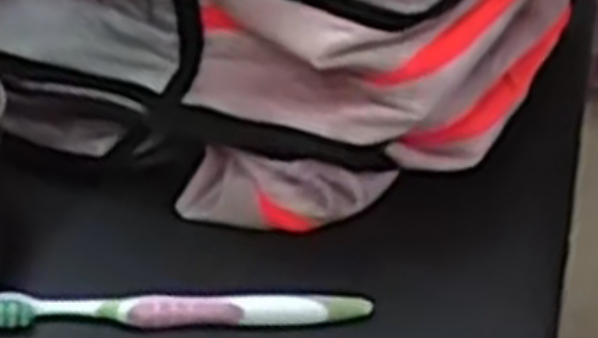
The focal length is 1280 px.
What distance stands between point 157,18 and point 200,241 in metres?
0.122

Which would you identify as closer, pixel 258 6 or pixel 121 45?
pixel 258 6

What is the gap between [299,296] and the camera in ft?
1.944

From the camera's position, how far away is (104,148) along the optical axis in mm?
674

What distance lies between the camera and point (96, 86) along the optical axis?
65.4cm

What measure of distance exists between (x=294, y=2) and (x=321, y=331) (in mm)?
154

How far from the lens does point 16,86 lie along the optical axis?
0.667m

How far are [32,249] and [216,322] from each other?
14.6 centimetres

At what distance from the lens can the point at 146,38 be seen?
64.2cm

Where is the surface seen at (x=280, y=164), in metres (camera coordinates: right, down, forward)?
(-0.009, -0.002, 0.626)

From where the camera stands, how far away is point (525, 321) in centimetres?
65.6

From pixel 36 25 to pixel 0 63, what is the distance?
30 millimetres

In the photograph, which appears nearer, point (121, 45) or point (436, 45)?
point (436, 45)

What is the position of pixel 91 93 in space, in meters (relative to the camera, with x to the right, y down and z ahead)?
(-0.107, -0.039, 0.655)

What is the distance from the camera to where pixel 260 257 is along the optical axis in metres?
0.667

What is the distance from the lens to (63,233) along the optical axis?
68.2cm

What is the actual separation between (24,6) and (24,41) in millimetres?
22

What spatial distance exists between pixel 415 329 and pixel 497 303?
63 mm

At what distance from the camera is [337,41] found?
0.572 meters

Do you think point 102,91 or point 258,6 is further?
point 102,91

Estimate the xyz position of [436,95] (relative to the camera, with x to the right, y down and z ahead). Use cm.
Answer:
(6.4, -3.4, 61.0)
